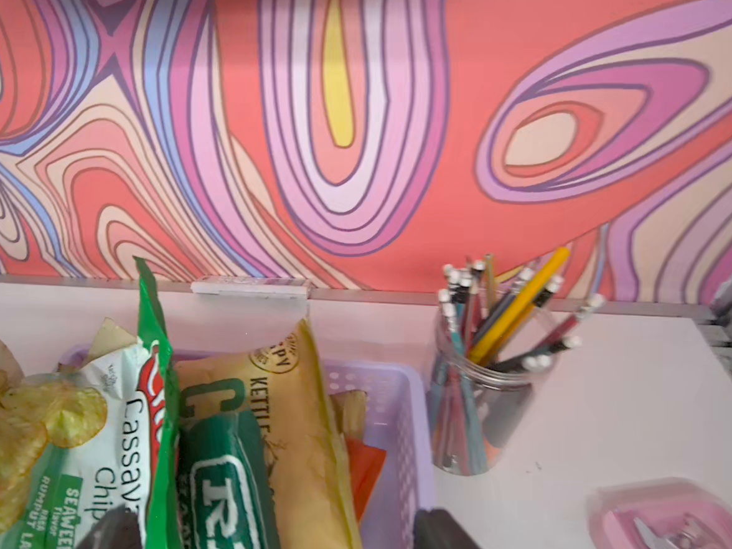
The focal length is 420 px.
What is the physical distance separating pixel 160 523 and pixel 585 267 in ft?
1.700

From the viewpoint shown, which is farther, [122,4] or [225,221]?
[225,221]

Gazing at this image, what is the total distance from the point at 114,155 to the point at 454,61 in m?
0.381

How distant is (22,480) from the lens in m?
0.208

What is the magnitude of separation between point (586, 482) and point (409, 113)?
1.174 ft

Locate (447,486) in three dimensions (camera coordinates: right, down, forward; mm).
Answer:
(70, 179, 389)

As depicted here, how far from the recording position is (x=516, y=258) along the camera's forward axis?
545 mm

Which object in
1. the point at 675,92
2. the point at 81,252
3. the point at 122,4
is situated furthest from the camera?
the point at 81,252

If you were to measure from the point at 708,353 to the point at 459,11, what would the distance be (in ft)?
1.405

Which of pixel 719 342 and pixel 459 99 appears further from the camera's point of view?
pixel 719 342

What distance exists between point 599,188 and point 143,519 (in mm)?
499

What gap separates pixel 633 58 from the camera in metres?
0.413

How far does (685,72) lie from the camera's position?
1.380ft

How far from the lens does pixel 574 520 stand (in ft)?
1.258

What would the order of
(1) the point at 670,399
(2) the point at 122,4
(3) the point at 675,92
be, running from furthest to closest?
(1) the point at 670,399, (3) the point at 675,92, (2) the point at 122,4

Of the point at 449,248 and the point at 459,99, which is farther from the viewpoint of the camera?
the point at 449,248

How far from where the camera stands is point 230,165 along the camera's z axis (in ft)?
1.544

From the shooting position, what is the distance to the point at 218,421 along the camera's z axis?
0.781 ft

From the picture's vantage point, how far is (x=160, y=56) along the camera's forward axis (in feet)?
1.307

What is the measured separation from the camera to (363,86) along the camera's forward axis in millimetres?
425

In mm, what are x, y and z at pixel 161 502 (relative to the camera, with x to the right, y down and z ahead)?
(-108, 113, 201)

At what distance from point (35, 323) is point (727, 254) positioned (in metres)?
0.807

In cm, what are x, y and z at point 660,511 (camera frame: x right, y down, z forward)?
(23.2, 18.0, 38.1)
